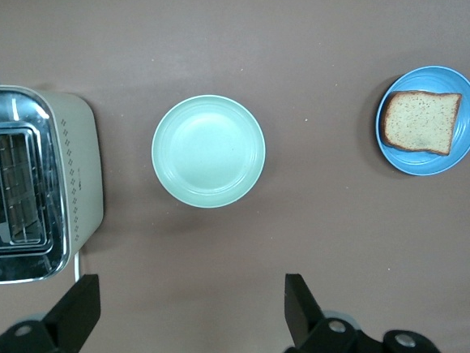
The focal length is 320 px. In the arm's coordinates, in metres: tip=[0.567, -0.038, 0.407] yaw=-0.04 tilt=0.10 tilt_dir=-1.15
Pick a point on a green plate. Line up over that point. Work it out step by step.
Green plate: at (207, 149)
Spot straight below the gripper: (197, 155)
Gap right in the image ≈ 0.020 m
Gap up in the image ≈ 0.010 m
Image right, in the arm's axes = (cos(yaw), sin(yaw)) = (cos(-0.04), sin(-0.04)) = (0.999, -0.040)
Image up, in the arm's axes = (-sin(yaw), cos(yaw)) = (0.040, 0.999)
Move = gap right × image right + gap up × image up = 0.020 × (0.999, -0.040) + 0.010 × (0.040, 0.999) = (0.020, 0.009) m
Goal = tip + move = (0.567, -0.038) + (0.020, 0.009) = (0.587, -0.029) m
Distance to move = √(0.020² + 0.009²) = 0.022 m
Lined up to begin with (within 0.02 m)? 0.022 ≥ 0.02, so no
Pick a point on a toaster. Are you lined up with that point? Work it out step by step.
Toaster: at (36, 135)
Spot straight below the gripper: (197, 155)
Gap right in the image ≈ -0.191 m
Gap up in the image ≈ 0.056 m
Image right, in the arm's axes = (cos(yaw), sin(yaw)) = (cos(-0.04), sin(-0.04)) = (0.999, -0.040)
Image up, in the arm's axes = (-sin(yaw), cos(yaw)) = (0.040, 0.999)
Move = gap right × image right + gap up × image up = -0.191 × (0.999, -0.040) + 0.056 × (0.040, 0.999) = (-0.189, 0.064) m
Goal = tip + move = (0.567, -0.038) + (-0.189, 0.064) = (0.378, 0.026) m
Distance to move = √((-0.189)² + 0.064²) = 0.200 m
Lined up (within 0.02 m)? 0.200 ≥ 0.02, so no
